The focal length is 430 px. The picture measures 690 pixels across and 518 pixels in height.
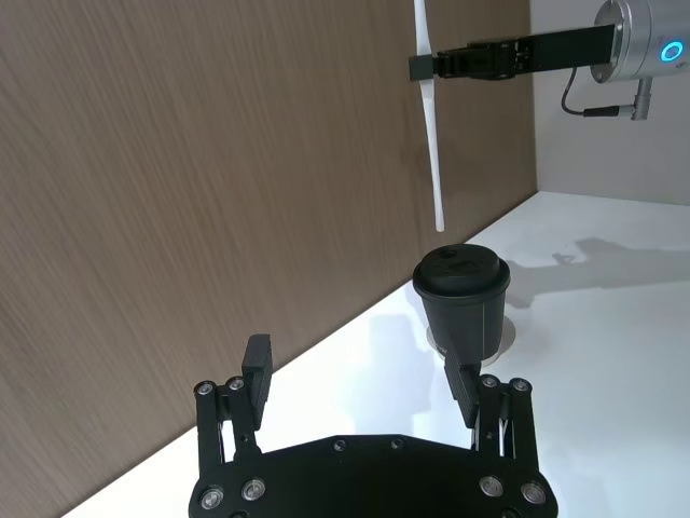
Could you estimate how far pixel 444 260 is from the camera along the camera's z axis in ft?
1.329

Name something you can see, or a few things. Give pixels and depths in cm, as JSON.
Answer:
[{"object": "cup", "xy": [463, 303], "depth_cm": 37.1}]

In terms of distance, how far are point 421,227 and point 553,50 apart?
31.7cm

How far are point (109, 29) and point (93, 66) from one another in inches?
1.21

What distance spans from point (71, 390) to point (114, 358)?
40 millimetres

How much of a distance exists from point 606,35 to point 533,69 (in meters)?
0.051

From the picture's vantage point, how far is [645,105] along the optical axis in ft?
1.045

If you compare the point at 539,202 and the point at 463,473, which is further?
the point at 539,202

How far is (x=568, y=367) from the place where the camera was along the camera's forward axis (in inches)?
15.69

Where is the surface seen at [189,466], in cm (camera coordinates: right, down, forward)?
(-14.4, 19.1, 39.1)

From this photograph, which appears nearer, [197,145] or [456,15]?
[197,145]

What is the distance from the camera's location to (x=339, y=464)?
0.393 feet

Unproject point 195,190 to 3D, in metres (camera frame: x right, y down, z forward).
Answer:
(-0.135, -0.064, 0.387)

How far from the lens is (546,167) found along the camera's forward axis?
74.7 centimetres

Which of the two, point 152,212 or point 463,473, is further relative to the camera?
point 152,212

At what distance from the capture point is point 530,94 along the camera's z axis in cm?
70.3

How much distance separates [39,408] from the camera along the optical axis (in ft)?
1.133

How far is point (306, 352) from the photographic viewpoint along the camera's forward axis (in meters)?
0.506
